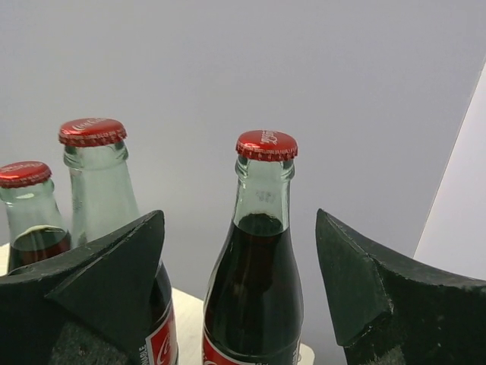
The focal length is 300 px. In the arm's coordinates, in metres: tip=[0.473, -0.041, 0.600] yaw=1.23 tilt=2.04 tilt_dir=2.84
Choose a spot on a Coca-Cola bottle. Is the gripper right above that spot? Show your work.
Coca-Cola bottle: at (254, 307)
Going straight down, the gripper lands at: (238, 218)
Gap right in the picture ≈ 0.011 m
Gap up in the picture ≈ -0.017 m
Picture right, in the arm's axes = (cos(yaw), sin(yaw)) = (cos(1.23), sin(1.23)) = (0.334, 0.942)
Picture up, in the arm's axes = (-sin(yaw), cos(yaw)) = (-0.942, 0.334)
Move = gap right × picture right + gap up × picture up = 0.011 × (0.334, 0.942) + (-0.017) × (-0.942, 0.334) = (0.020, 0.005) m
New position = tip + move = (0.473, -0.041) + (0.020, 0.005) = (0.493, -0.036) m
Distance to move = √(0.020² + 0.005²) = 0.021 m
Lined up (within 0.02 m)? 0.021 ≥ 0.02, so no
